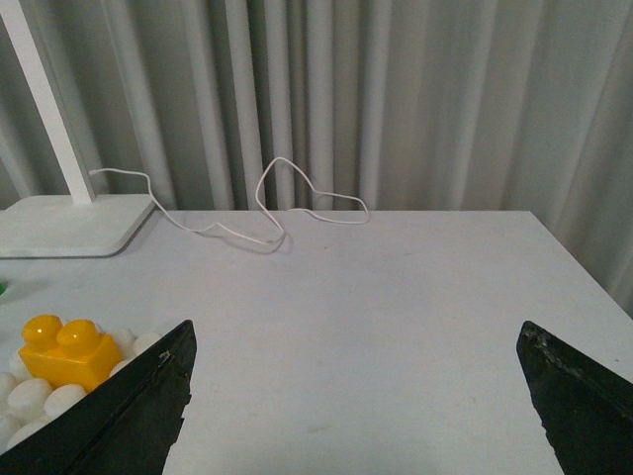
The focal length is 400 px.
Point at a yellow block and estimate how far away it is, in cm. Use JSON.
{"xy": [71, 353], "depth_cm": 27.8}
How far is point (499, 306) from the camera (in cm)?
40.9
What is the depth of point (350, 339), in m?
0.372
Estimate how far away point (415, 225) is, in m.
0.564
